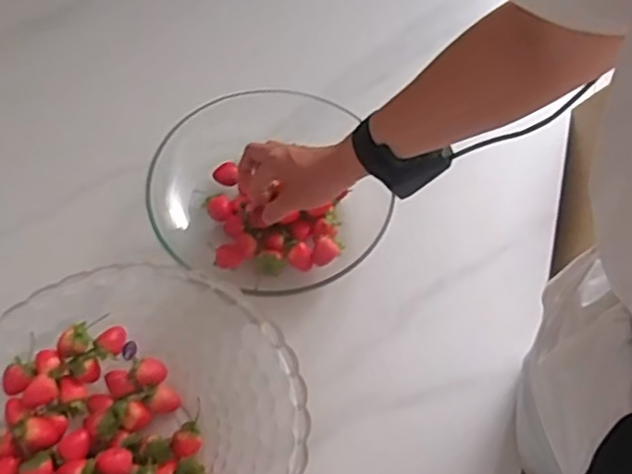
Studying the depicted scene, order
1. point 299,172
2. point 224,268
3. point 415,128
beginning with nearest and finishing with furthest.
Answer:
point 415,128, point 299,172, point 224,268

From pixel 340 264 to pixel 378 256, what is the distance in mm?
48

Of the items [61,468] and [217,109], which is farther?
[217,109]

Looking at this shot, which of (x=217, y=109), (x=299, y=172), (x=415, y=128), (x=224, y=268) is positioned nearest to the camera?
(x=415, y=128)

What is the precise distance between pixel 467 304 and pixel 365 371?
0.153 metres

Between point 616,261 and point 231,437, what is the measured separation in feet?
1.498

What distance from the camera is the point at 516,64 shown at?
1.689 feet

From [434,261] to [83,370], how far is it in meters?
0.418

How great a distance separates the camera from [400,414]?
0.704 meters

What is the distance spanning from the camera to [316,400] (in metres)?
0.708

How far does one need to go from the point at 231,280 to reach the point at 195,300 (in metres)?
0.047

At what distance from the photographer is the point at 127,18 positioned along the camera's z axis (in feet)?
3.454

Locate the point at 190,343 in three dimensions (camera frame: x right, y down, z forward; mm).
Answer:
(-137, 117, 709)

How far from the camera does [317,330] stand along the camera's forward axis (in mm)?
744

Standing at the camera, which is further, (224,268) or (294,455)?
(224,268)

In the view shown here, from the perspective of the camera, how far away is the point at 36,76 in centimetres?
100.4

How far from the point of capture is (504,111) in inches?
21.06

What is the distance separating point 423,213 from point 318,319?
19.0cm

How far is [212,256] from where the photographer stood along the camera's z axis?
775 millimetres

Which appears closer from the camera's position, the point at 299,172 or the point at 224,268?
the point at 299,172

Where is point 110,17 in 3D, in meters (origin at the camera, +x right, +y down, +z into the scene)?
(-0.318, -0.339, 1.052)

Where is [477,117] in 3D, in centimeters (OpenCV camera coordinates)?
(13.6, -10.0, 55.1)

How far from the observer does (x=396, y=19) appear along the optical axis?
1.059m
